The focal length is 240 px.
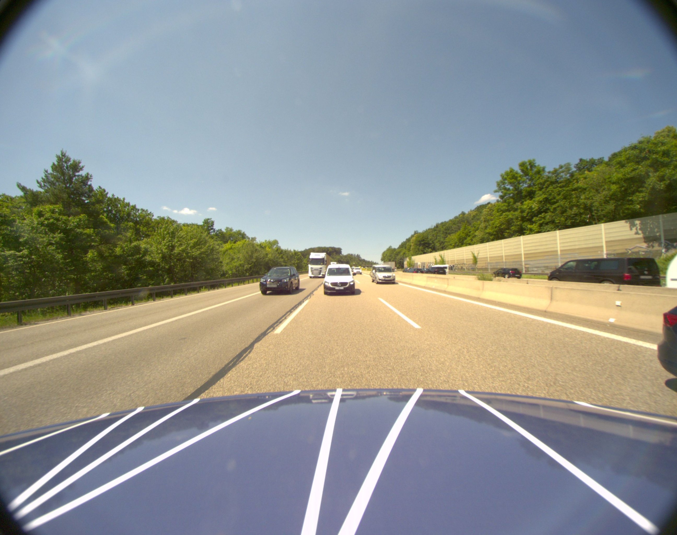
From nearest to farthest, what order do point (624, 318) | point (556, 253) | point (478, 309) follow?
point (624, 318)
point (478, 309)
point (556, 253)

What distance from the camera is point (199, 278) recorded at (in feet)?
91.4

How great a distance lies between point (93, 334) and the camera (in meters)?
6.44

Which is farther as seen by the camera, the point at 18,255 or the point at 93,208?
the point at 93,208

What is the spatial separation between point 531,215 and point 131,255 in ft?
181

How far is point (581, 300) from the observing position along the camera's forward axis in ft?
21.1

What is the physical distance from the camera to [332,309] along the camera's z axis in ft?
30.9

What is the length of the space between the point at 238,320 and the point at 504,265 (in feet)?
143

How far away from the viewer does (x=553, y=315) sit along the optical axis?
7.02 metres

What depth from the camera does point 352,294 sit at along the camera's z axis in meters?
14.9

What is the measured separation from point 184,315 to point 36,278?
11584 millimetres

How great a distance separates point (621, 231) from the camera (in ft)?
87.7

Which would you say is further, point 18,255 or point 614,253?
point 614,253

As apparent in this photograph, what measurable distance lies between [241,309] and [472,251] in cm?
4988

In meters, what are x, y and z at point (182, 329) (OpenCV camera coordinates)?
(-4.56, 1.71, 6.87)

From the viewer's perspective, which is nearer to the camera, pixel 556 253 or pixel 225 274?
pixel 556 253

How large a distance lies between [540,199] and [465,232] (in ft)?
120

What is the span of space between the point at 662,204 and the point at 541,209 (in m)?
11.0

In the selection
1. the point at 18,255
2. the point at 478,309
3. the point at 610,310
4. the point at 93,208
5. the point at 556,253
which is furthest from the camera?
the point at 556,253

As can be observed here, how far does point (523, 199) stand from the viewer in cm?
4084

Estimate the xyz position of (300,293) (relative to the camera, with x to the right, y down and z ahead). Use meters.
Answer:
(-2.61, 1.54, 15.90)

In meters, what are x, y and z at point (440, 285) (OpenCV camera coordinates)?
(6.53, 1.00, 15.39)

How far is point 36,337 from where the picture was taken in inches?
251
